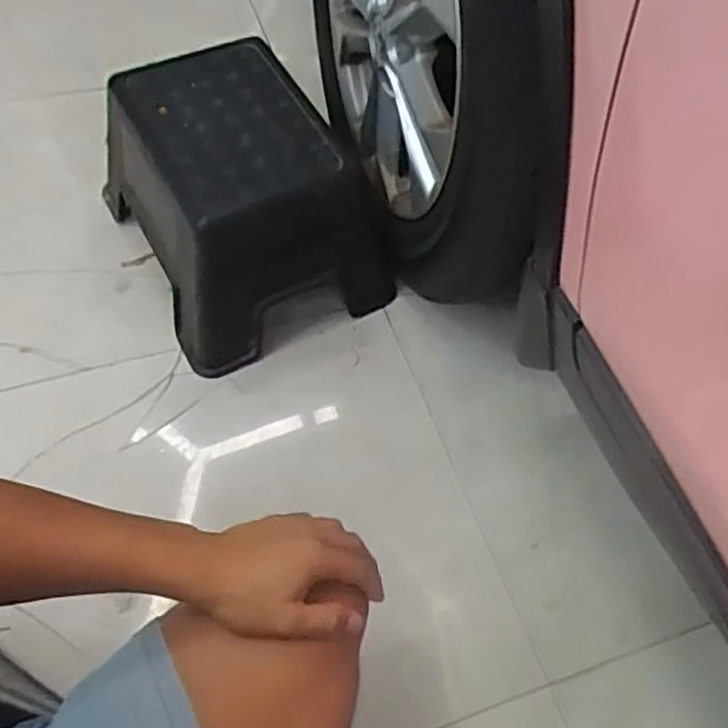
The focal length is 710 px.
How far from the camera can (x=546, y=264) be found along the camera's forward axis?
732mm

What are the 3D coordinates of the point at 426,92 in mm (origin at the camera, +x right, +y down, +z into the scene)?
(80, -344, 914)

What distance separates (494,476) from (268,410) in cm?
33.0

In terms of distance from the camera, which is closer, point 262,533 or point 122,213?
point 262,533

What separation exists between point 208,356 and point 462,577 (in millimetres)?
475

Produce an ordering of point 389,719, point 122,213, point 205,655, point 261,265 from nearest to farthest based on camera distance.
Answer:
point 205,655
point 389,719
point 261,265
point 122,213

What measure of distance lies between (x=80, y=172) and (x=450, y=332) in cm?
91.9

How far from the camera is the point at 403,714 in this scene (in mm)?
811

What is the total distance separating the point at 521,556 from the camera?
3.032ft

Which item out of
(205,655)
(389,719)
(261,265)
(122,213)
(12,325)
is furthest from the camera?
(122,213)

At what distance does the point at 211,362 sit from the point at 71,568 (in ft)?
1.978

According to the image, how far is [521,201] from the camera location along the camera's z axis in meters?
0.719

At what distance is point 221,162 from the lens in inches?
37.58

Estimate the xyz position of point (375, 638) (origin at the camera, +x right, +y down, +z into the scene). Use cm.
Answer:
(1.4, 33.0, 85.3)

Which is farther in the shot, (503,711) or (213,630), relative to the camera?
(503,711)

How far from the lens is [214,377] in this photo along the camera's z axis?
1.052 m

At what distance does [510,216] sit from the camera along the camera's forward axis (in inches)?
29.47

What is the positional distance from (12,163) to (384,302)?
37.18 inches

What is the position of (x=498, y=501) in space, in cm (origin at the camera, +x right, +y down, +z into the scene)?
(18.3, 18.7, 96.1)

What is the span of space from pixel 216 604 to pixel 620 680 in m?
0.585

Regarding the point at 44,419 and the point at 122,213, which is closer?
the point at 44,419

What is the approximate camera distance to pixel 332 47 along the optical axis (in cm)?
113.7

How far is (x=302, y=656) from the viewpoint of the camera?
48.5 cm
